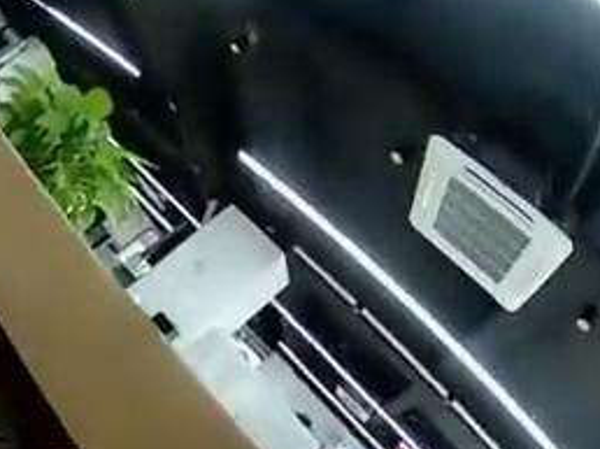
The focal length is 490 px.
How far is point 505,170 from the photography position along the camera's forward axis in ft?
8.367

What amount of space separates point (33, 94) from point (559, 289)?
298.6cm

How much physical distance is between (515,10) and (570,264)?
145.1cm

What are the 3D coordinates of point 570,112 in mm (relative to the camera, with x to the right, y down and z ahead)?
(1315, -510, 2017)

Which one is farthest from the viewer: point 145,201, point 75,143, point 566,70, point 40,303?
point 145,201

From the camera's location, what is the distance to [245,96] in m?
4.014

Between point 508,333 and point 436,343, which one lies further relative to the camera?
point 436,343

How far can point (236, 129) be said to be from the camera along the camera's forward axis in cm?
451.4

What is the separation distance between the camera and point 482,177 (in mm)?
2376

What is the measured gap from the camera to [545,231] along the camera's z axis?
2242 mm

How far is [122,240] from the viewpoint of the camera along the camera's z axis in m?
5.264

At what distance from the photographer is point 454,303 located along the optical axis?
3748 mm

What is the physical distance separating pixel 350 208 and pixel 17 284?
3923 mm

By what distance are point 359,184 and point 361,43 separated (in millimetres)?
1252

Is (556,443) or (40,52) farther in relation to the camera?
(40,52)

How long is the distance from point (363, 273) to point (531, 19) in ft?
10.591

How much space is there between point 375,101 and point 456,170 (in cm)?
75.9

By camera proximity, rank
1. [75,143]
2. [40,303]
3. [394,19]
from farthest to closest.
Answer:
[394,19] → [75,143] → [40,303]

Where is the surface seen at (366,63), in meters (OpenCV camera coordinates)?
(0.430, -0.937, 2.801)

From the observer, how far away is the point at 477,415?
474.1 cm

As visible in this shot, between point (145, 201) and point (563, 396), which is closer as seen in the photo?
point (563, 396)

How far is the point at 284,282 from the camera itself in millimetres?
6024

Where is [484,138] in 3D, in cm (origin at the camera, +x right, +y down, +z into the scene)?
(103.4, -45.9, 252.8)
